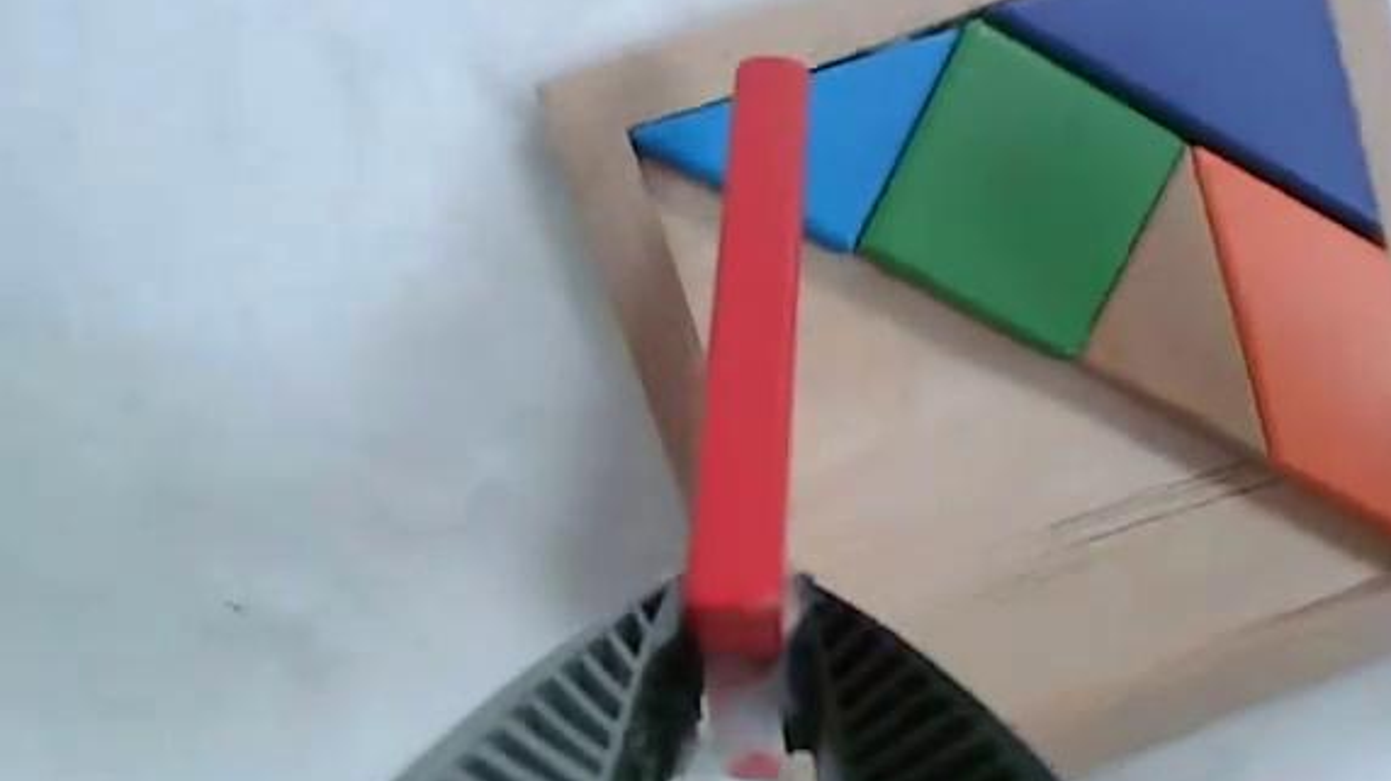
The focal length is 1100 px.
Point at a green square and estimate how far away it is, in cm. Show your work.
Position in the image: (1022, 183)
Opposite edges: (961, 306), (1078, 79)
Size in pixels = √((1078 - 961)² + (306 - 79)²) = 255 px
True size ≈ 3.2 cm
Depth = focal length · true size / size in pixels = 1100 · 3.2 / 255 = 13.8 cm
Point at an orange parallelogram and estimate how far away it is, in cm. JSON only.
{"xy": [1326, 346], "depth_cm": 14.9}
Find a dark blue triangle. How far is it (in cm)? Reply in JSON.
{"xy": [1204, 42], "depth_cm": 14.0}
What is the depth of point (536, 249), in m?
0.144
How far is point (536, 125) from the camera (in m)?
0.141
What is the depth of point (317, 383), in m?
0.148
